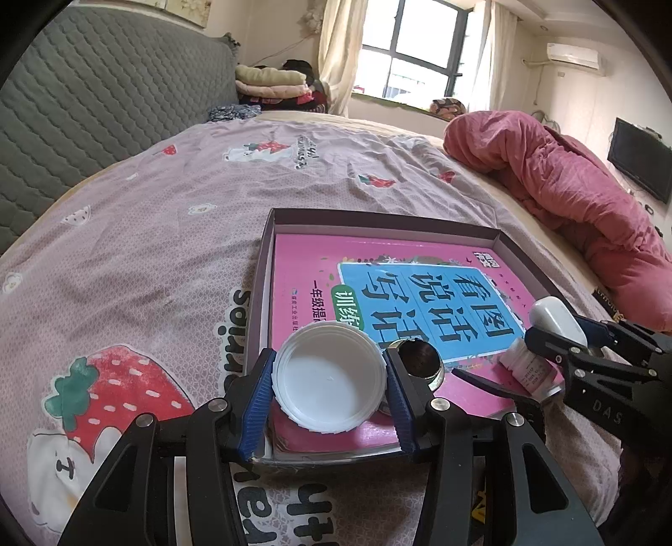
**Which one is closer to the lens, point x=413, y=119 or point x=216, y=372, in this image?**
Point x=216, y=372 is nearer the lens.

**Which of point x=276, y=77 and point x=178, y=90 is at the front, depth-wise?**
Point x=178, y=90 is closer.

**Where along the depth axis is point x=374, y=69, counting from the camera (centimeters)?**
240.4 cm or so.

